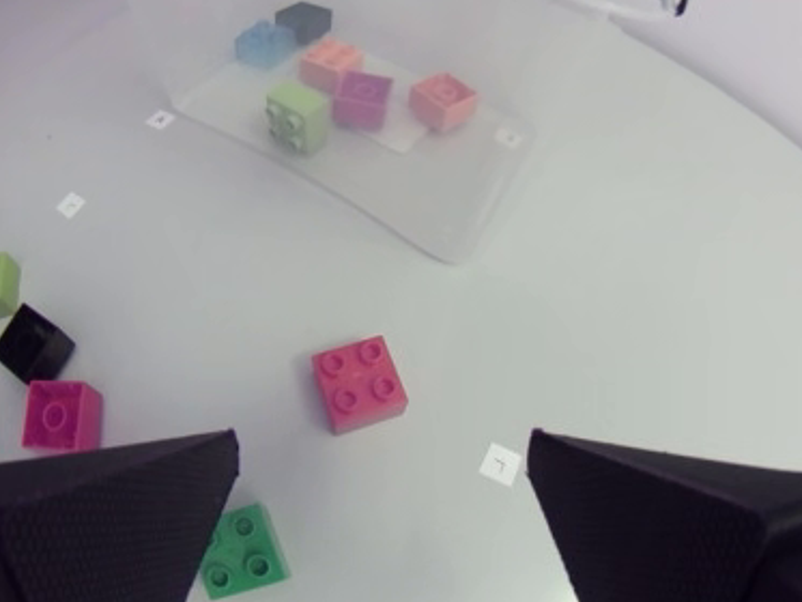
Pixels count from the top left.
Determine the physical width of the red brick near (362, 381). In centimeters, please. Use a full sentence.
The real width of the red brick near (362, 381) is roughly 3.3 centimeters.
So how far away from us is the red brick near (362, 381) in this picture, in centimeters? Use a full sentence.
The range from the camera to the red brick near (362, 381) is 19.7 centimeters.
